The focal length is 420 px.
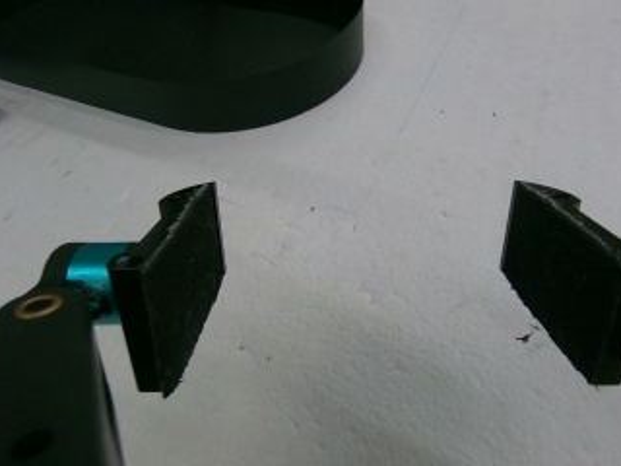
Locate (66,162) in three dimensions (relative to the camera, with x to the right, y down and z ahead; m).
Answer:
(-0.126, -0.037, 0.223)

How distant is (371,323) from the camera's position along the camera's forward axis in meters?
0.15

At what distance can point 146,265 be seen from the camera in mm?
71

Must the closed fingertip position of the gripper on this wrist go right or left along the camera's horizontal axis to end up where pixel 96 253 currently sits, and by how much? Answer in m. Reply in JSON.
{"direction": "left", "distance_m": 0.055}

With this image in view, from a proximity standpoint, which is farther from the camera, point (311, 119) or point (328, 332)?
point (311, 119)

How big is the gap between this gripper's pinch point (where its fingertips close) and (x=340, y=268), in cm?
5.1

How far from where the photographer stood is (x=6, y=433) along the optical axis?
4.6 centimetres

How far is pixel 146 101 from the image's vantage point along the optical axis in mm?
222

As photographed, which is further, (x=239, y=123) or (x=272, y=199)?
(x=239, y=123)

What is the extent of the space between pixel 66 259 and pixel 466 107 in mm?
197

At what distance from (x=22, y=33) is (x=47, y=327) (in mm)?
357

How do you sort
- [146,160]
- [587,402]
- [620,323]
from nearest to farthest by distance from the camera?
1. [620,323]
2. [587,402]
3. [146,160]

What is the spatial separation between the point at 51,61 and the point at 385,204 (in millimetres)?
201

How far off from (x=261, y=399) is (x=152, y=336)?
7.2cm

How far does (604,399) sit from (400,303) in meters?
0.07

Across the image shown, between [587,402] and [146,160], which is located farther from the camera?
[146,160]

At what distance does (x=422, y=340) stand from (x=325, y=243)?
54mm

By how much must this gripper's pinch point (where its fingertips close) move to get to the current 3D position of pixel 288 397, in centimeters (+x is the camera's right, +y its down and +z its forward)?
(-2.1, 4.6, 2.2)

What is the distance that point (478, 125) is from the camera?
20.5cm

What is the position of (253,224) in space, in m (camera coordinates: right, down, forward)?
(-0.024, -0.004, 0.181)

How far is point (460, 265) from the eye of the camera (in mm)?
156

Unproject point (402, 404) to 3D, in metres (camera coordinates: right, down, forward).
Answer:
(0.028, 0.053, 0.128)

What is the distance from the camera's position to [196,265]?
9.2cm

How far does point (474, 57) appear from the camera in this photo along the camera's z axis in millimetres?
244

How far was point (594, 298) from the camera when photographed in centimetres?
7.5

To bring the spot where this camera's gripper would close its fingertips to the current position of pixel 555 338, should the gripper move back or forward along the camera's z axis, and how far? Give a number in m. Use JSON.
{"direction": "back", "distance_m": 0.025}

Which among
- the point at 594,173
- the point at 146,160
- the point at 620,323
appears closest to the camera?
the point at 620,323
